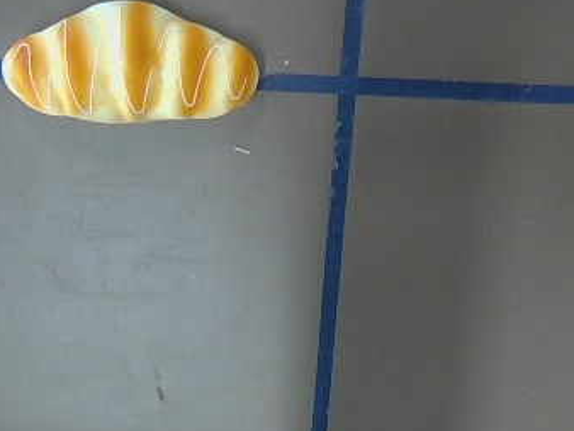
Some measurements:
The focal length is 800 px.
I'm about to grab the toy bread roll. How wide is it?
Answer:
~0.060 metres
How much length does the toy bread roll have?
Answer:
~0.132 metres
From this vantage point, how far off is the toy bread roll?
Answer:
~0.404 metres
